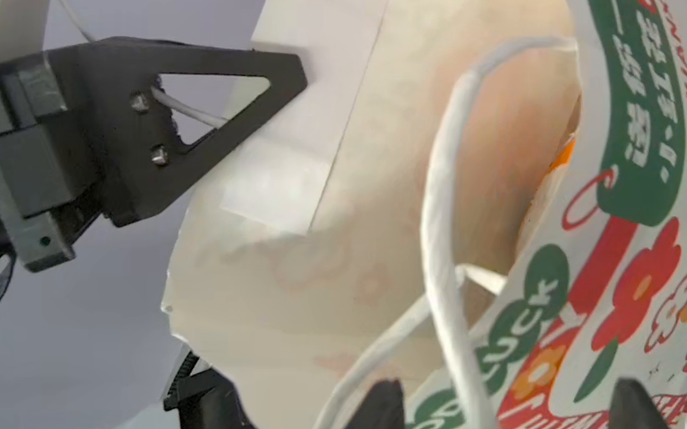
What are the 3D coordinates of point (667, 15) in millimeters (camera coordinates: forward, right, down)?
(166, 110, -62)

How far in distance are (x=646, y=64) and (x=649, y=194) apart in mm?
37

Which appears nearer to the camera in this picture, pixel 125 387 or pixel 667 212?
pixel 667 212

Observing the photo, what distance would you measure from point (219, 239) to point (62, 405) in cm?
60.9

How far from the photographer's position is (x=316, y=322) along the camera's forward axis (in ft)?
0.929

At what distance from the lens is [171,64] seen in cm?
24.8

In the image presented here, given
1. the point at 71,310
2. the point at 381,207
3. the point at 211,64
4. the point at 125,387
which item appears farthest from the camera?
the point at 125,387

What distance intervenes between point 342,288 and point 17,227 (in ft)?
0.408

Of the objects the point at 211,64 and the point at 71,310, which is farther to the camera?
the point at 71,310

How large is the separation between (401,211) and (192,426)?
0.839 ft

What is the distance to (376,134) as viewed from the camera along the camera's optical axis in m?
0.270

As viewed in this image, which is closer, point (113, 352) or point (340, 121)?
point (340, 121)

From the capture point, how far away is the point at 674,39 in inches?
6.51

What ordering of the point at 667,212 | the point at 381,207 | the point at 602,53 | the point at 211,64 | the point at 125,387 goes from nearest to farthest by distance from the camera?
the point at 602,53 → the point at 667,212 → the point at 211,64 → the point at 381,207 → the point at 125,387

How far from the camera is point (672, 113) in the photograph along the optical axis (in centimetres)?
15.7

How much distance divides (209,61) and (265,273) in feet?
0.295

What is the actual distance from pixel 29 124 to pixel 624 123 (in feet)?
0.641

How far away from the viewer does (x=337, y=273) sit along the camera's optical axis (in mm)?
286

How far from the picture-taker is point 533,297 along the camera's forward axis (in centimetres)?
14.3

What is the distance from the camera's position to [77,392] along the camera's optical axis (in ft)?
2.639

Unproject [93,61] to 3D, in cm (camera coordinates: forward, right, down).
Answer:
(23.6, -8.9, -5.6)

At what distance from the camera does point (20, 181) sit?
0.226 meters

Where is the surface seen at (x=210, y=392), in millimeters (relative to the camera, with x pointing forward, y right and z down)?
(475, -84, 112)
